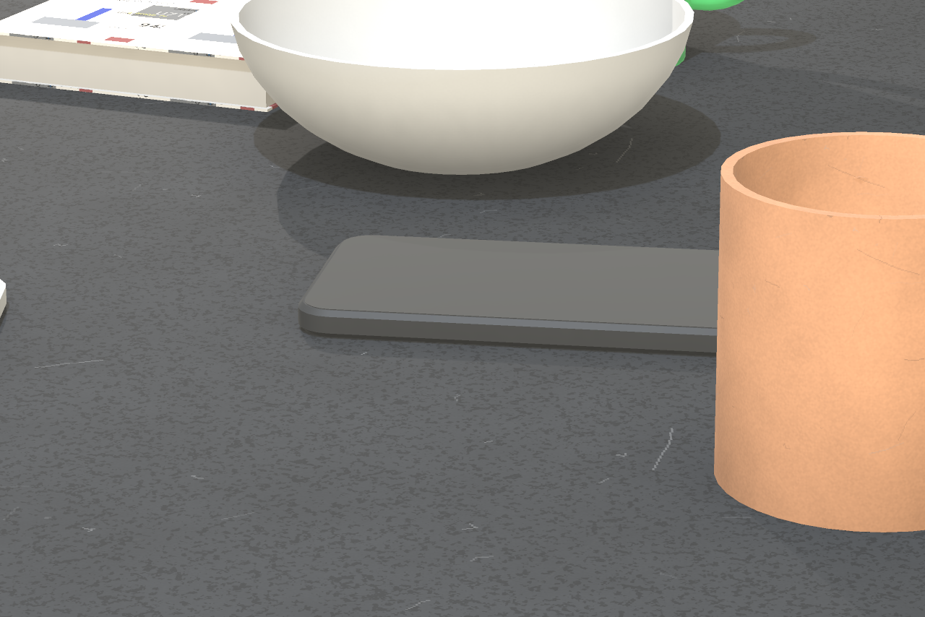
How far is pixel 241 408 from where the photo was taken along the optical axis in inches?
33.90

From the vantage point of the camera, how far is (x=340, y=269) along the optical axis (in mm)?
949

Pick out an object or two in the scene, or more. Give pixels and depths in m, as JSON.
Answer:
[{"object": "mug", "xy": [824, 330], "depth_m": 0.764}]

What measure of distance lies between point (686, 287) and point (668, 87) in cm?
26.3

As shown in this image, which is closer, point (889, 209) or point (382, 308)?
point (889, 209)

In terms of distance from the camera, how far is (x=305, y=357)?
90.0 cm

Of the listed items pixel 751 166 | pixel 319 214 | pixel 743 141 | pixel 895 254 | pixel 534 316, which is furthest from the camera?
pixel 743 141

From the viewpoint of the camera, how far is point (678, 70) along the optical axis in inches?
47.53

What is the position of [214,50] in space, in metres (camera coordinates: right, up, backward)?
(-0.089, 0.093, -1.159)

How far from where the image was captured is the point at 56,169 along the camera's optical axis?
42.61 inches

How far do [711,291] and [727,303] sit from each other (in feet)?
0.459

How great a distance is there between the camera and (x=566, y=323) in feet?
2.964

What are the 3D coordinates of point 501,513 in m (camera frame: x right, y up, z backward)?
(0.010, -0.050, -0.790)

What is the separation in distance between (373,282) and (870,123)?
0.872 ft

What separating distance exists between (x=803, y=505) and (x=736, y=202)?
0.248 feet

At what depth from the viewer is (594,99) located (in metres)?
1.040

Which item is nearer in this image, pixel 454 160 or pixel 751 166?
pixel 751 166

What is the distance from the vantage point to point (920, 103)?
3.805 feet
